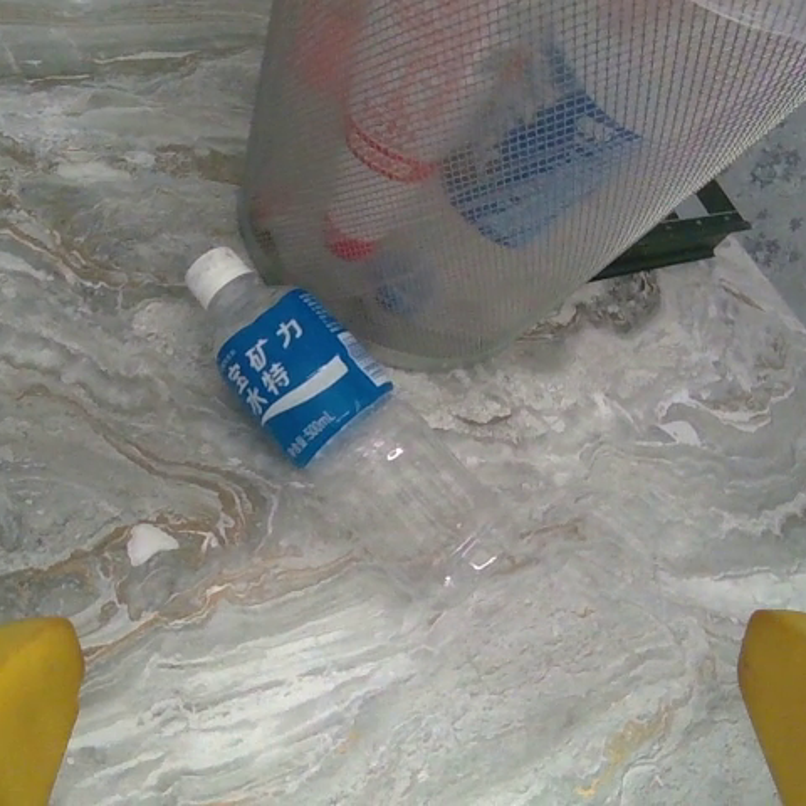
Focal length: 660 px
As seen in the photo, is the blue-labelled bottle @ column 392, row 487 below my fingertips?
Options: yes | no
no
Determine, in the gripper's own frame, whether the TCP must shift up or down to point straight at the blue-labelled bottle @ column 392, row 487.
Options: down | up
down
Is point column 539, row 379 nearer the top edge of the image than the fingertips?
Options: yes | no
yes
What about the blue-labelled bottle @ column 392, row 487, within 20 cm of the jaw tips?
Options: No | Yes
No
